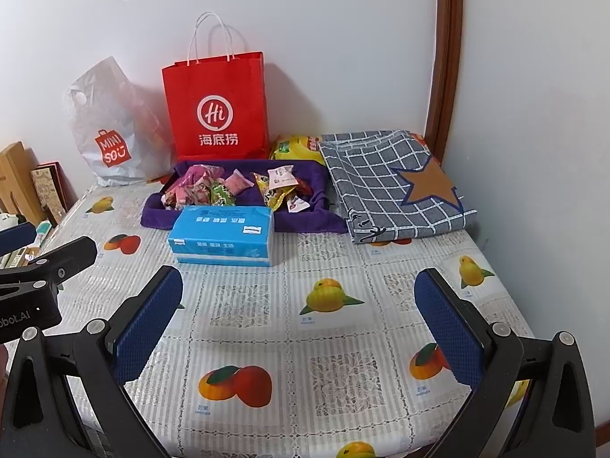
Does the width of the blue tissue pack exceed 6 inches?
nope

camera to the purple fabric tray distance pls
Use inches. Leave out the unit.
18.3

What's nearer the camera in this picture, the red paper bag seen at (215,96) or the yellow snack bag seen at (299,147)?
red paper bag

